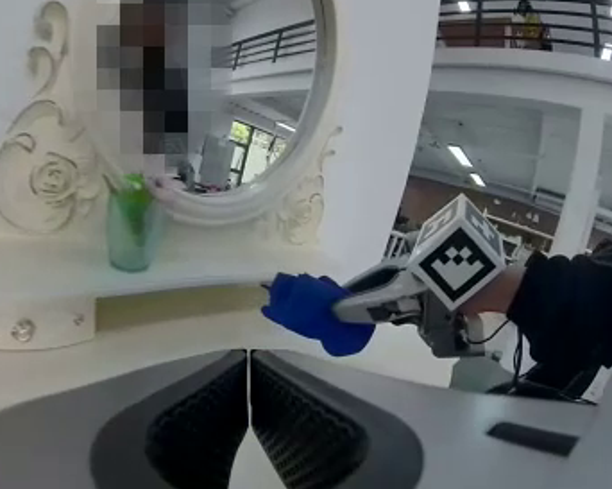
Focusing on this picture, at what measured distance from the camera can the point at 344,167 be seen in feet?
2.297

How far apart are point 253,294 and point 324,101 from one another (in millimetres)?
455

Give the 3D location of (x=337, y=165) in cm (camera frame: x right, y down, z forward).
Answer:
(8.2, -19.7, 67.0)

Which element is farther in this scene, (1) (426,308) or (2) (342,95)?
(2) (342,95)

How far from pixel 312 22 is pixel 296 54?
0.099m

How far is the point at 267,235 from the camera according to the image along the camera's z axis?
59.2 cm

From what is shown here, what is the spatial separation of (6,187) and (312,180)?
1.876 feet

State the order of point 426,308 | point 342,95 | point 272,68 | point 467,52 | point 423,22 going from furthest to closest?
point 467,52 → point 423,22 → point 342,95 → point 272,68 → point 426,308

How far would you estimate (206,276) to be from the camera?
0.381 m

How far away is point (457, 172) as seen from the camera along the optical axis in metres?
4.827

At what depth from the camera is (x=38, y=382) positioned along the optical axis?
18.7 centimetres

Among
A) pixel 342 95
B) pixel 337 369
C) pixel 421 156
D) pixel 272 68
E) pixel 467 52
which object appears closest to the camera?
pixel 337 369

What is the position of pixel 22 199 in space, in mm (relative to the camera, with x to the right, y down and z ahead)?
(-356, -49, 226)

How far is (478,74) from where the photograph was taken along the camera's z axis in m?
2.295

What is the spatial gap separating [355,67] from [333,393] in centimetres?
71.5

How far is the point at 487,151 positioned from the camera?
402.7cm

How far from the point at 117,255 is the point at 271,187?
1.069ft

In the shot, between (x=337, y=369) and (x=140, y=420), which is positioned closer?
(x=140, y=420)

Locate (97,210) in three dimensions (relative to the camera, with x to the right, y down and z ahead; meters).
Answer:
(-0.295, -0.044, 0.313)

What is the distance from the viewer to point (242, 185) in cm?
52.3

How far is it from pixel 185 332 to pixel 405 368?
0.397m

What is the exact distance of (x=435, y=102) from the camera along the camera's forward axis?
10.307 ft

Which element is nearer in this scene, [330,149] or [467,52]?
[330,149]
